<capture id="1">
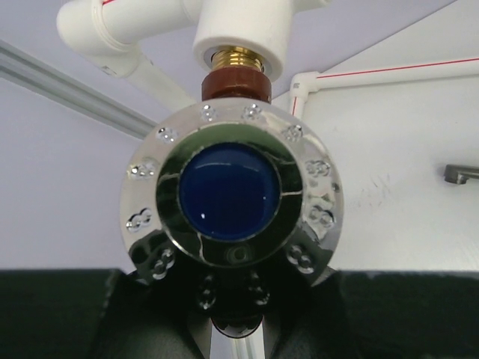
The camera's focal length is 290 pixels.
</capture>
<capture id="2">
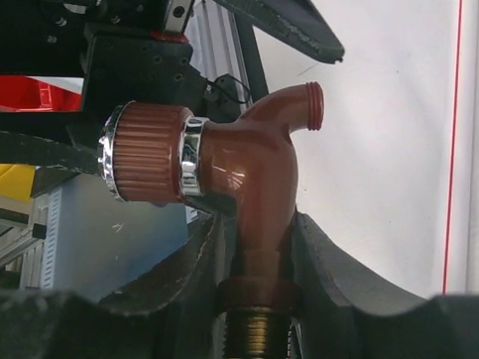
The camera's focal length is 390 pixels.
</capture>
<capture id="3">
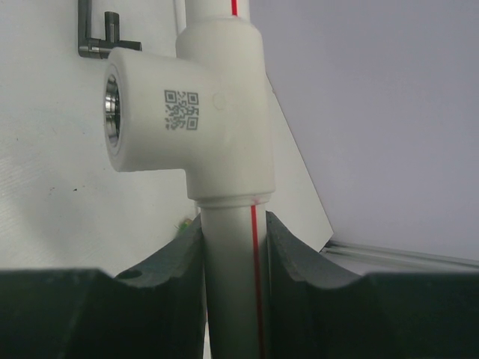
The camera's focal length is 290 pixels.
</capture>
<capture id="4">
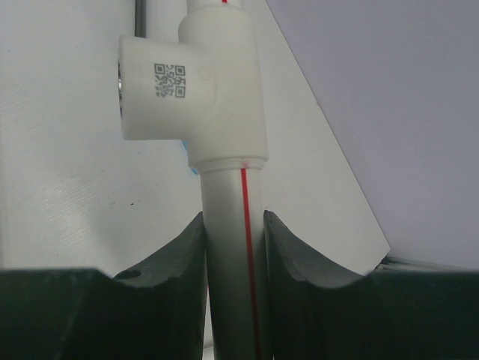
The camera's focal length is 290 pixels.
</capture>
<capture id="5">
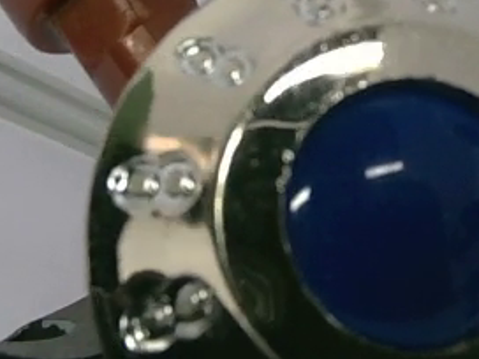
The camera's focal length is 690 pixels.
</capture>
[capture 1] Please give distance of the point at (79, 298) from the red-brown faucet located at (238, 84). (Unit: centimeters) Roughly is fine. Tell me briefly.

Best guess: 9 cm.

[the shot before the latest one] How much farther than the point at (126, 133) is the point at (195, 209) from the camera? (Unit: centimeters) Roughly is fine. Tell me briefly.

Something like 41 cm.

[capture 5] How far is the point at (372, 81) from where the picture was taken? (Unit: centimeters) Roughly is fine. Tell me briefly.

Maybe 7 cm.

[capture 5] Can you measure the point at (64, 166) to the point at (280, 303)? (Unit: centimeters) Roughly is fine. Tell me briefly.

Estimated: 47 cm.

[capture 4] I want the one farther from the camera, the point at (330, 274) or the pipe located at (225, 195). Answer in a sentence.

I think the pipe located at (225, 195).

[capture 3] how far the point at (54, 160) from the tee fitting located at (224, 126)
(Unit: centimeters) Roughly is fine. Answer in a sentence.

That's roughly 39 cm.

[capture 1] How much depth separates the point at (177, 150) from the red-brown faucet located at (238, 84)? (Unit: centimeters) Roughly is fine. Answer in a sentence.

That's about 3 cm.

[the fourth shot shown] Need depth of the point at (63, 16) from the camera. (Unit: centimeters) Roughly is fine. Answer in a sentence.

The point at (63, 16) sits about 45 cm away.

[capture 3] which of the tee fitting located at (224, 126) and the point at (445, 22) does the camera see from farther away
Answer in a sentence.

The point at (445, 22) is the more distant one.

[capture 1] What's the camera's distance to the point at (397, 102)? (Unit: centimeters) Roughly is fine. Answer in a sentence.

It's about 45 cm away.

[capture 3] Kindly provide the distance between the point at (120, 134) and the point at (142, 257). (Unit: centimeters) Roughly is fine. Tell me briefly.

Estimated: 42 cm.

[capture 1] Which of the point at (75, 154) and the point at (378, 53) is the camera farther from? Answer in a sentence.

The farther one is the point at (378, 53).

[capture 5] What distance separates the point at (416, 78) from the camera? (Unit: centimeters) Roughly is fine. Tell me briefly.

7 cm or so.

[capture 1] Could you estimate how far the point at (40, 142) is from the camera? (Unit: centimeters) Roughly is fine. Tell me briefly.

Around 37 cm.

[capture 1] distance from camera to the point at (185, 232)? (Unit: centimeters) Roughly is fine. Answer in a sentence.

It's about 7 cm away.

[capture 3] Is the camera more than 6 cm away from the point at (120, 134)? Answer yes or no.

Yes

